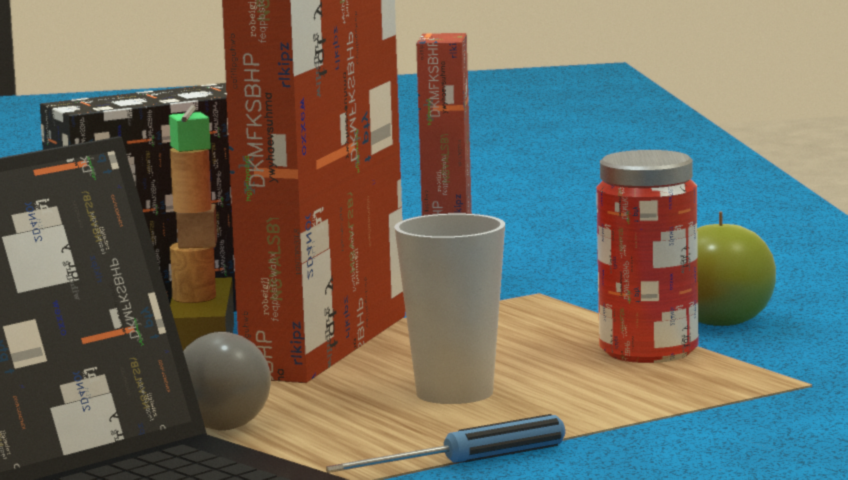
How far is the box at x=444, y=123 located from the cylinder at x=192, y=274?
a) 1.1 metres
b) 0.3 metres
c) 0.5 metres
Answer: b
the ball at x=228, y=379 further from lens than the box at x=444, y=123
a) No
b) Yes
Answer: a
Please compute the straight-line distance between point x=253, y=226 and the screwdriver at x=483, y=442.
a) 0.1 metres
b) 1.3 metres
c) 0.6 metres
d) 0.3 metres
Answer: d
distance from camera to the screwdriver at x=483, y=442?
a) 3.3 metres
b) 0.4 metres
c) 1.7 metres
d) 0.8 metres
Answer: c
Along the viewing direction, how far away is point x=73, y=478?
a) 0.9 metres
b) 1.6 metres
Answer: b
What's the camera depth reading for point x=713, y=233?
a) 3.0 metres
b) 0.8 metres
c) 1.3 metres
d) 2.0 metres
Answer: d
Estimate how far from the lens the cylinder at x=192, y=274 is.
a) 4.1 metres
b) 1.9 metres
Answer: b
